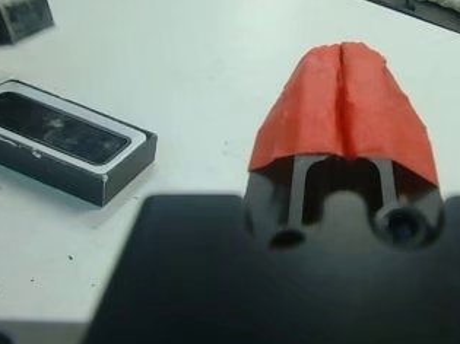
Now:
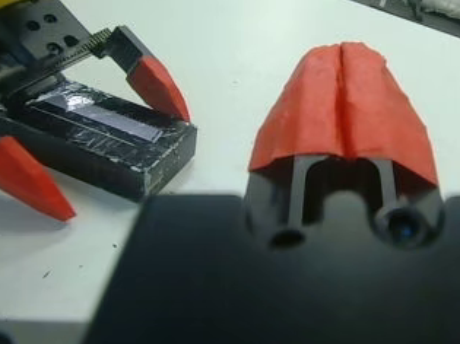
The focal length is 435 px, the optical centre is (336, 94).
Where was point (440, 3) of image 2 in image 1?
out of view
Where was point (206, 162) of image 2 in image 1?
[176, 161]
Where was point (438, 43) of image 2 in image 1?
[426, 34]
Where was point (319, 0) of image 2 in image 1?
out of view
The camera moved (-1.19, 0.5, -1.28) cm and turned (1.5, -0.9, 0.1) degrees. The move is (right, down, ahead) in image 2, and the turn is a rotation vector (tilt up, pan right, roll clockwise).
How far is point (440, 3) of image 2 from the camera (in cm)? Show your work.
In image 1: out of view, so can't triangulate
Depth by eye ≈ 349.8 cm
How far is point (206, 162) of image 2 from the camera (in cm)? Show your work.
In image 1: (176, 161)
Lens distortion: small
Without the rotation = (176, 161) rotated by (-1.5, 0.9, -0.1) degrees = (183, 173)
Parallax in x = 183 - 206 = -23 px
Pixels from centre = 183 - 336 = -153 px
Depth = (focal length * move right - pixels from centre * move ahead) / parallax = (435 * (-1.19) - (-153) * (-1.28)) / (-23) = (-517.65 - 195.84) / (-23) = -713.49 / (-23) = 31.0 cm
